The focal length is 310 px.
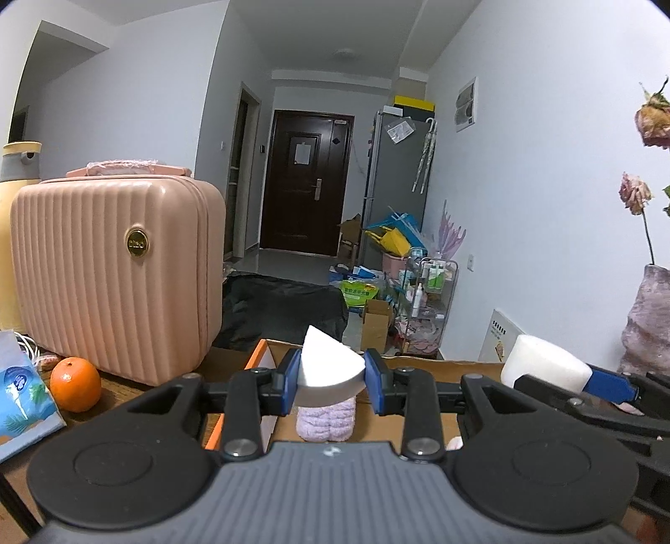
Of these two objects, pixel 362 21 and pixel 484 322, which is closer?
pixel 484 322

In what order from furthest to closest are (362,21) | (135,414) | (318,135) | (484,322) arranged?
(318,135) → (362,21) → (484,322) → (135,414)

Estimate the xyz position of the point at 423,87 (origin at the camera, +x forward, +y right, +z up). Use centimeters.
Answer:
(293.9, 101.6, 215.4)

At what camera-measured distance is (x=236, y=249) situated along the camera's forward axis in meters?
3.839

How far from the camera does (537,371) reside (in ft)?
0.485

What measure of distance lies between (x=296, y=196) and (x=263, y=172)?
607 mm

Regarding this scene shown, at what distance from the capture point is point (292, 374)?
11.7 centimetres

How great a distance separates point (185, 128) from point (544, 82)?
8.114 feet

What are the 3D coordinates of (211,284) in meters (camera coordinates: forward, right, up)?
(0.351, -0.144, -0.006)

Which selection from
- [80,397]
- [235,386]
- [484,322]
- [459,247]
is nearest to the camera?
[235,386]

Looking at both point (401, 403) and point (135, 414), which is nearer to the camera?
point (135, 414)

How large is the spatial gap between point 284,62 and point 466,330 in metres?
3.929

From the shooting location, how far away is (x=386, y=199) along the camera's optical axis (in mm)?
2735

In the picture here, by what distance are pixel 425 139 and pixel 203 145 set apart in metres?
1.954

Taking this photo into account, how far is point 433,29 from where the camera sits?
6.395ft

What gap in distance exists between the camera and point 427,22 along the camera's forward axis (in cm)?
185.6

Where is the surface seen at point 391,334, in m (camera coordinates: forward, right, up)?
(2.139, 0.405, -0.386)

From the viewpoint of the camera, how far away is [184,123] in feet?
6.999

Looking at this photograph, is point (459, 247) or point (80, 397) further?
point (459, 247)

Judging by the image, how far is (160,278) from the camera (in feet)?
0.850

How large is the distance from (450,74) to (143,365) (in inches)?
111.20

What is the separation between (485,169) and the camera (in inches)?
59.71

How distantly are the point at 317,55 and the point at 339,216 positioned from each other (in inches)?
91.40
